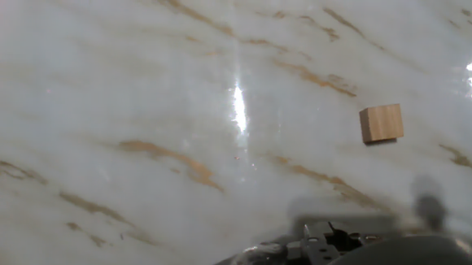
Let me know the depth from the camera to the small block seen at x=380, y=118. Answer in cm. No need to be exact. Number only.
33
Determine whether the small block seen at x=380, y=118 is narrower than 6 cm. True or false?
true
